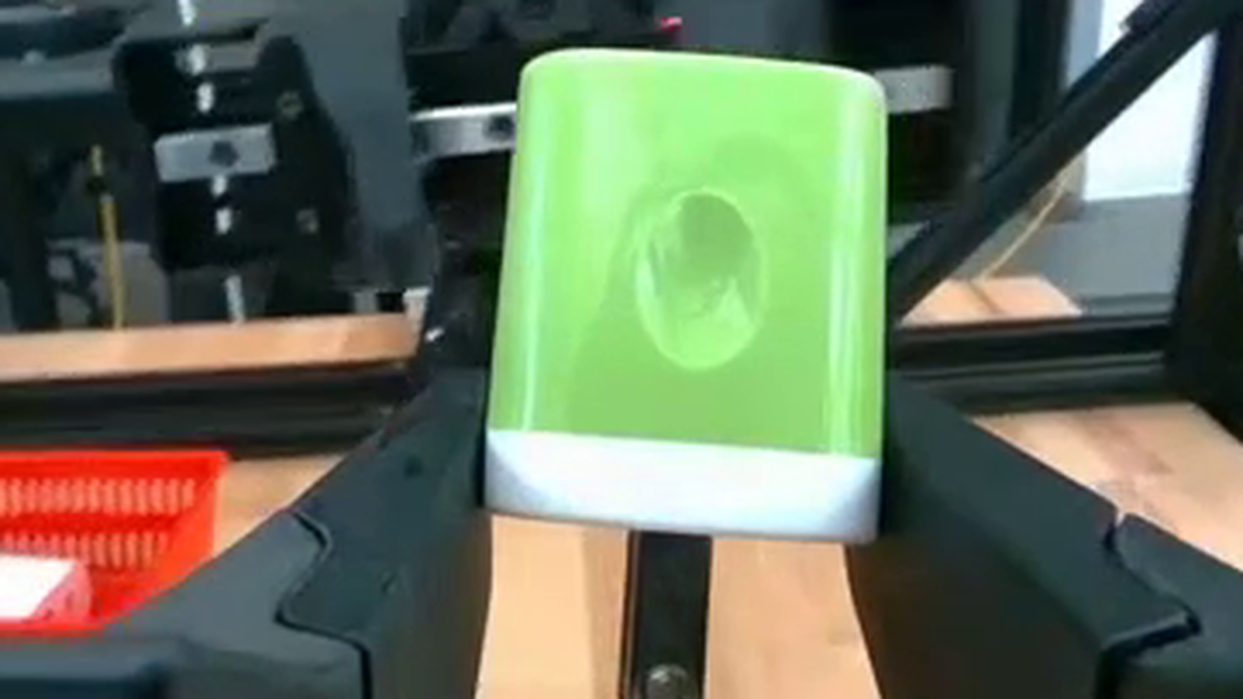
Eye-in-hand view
Query: More than 62 mm wide: is that true of the green plug charger seen at (686, 356)?
a) Yes b) No
Result: b
Query: What's the depth of the green plug charger seen at (686, 356) in this frame?
a) 350 mm b) 707 mm c) 86 mm d) 173 mm
Result: c
